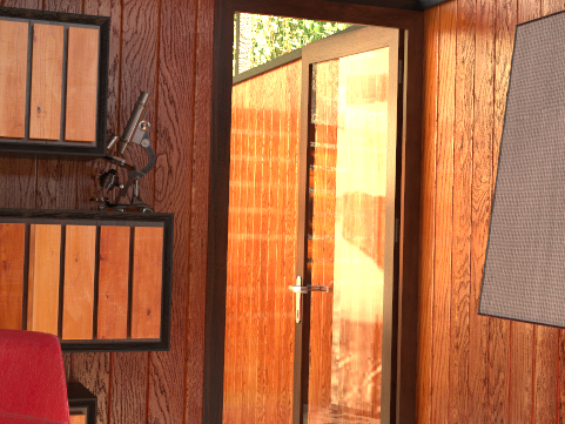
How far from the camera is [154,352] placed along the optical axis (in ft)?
10.6

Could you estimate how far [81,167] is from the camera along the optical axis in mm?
3169

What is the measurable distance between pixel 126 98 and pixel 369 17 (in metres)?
0.88

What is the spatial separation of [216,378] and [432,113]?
1131 millimetres

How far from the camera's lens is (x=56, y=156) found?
9.75ft

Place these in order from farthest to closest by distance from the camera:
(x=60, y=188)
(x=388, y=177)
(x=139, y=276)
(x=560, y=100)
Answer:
1. (x=388, y=177)
2. (x=60, y=188)
3. (x=139, y=276)
4. (x=560, y=100)

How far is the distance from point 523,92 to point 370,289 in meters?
2.80

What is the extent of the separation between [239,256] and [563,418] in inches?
113

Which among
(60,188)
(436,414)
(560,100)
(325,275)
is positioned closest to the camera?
(560,100)

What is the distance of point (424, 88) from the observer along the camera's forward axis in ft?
11.6

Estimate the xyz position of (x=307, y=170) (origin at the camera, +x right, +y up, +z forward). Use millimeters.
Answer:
(98, 163, 4125)

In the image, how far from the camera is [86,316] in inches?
112

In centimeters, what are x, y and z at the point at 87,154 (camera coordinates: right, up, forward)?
(-54, 16, 288)

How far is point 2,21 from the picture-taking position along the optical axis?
2.78m

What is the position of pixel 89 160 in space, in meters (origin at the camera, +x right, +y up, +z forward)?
(-0.57, 0.15, 3.10)

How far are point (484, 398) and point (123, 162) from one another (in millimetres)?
1280

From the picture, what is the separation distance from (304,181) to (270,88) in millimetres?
1054

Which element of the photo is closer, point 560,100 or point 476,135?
point 560,100

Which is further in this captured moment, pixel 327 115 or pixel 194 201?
pixel 327 115

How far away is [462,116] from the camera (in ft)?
10.8

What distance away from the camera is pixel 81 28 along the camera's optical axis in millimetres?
2856

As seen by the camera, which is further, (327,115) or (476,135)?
(327,115)

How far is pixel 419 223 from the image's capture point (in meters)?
3.55
